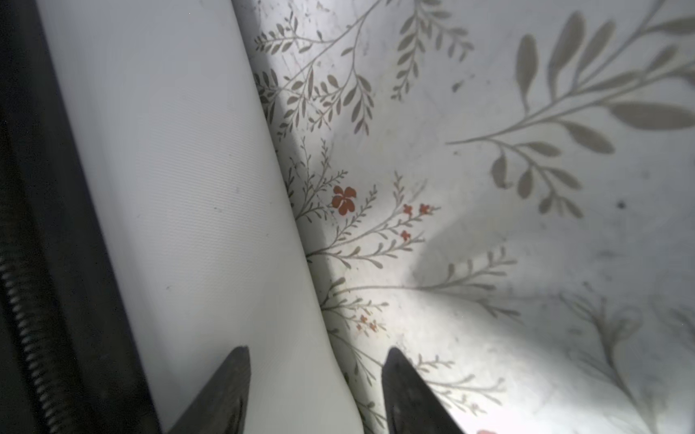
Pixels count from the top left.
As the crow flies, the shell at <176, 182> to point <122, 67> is 3.8 cm.
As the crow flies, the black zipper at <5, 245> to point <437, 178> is 12.7 cm.
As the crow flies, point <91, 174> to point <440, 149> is 11.2 cm.
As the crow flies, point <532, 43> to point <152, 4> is 12.4 cm.
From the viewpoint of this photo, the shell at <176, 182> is 8.7 cm away.
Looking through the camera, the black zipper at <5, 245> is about 6.0 cm away.
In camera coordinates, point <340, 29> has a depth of 11.1 cm.
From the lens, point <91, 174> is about 7.4 cm away.
